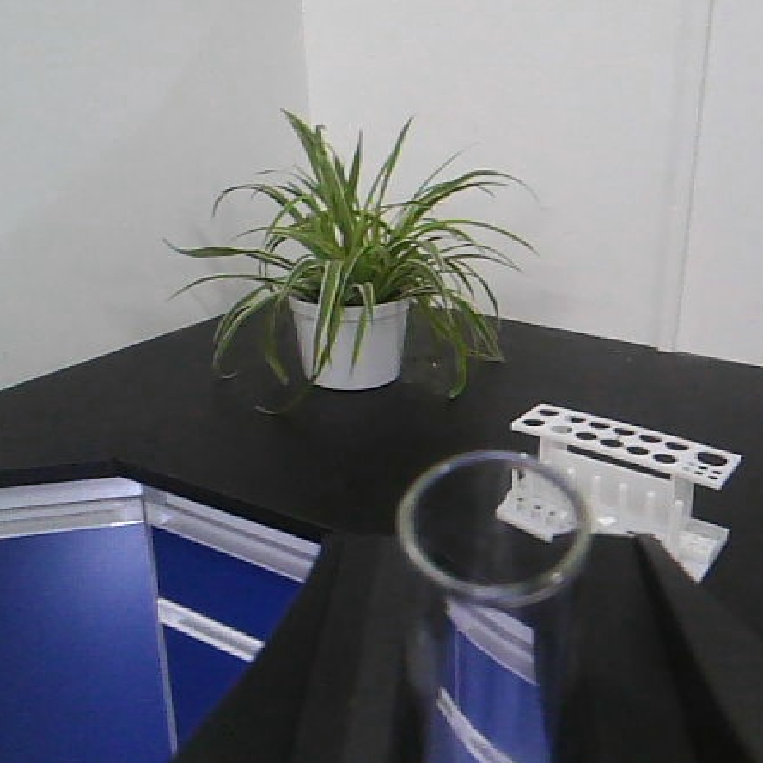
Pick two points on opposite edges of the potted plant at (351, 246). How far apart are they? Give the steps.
True size ≈ 34.4 cm
Endpoints: (341, 387), (359, 136)
Apparent size = √((359 − 341)² + (387 − 136)²) = 252 px
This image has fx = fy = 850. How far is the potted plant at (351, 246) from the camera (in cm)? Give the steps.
Depth = focal length × true size ÷ apparent size = 850 × 34.4 ÷ 252 = 116.0 cm
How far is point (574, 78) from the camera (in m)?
1.336
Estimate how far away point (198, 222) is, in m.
1.404
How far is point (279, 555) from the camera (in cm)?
94.5
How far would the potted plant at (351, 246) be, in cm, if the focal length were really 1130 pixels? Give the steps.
Depth = focal length × true size ÷ apparent size = 1130 × 34.4 ÷ 252 = 154.3 cm
